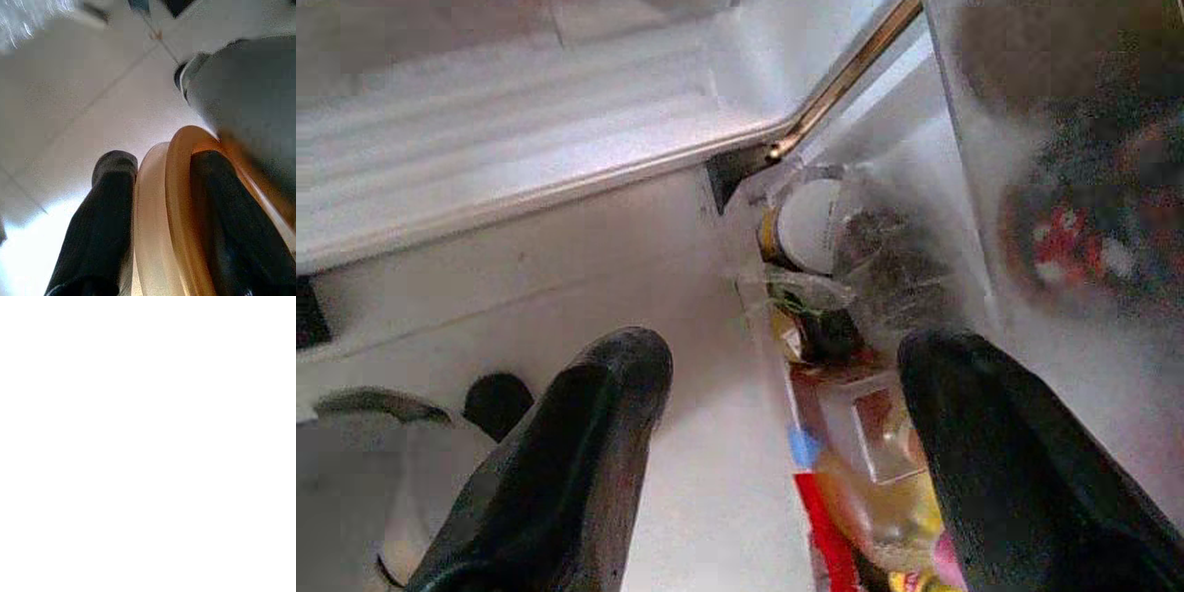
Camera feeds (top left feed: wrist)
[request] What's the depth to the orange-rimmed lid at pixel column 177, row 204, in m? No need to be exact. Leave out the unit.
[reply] 0.07
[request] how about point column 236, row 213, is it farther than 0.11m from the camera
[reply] No.
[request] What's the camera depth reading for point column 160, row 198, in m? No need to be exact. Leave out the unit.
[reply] 0.08
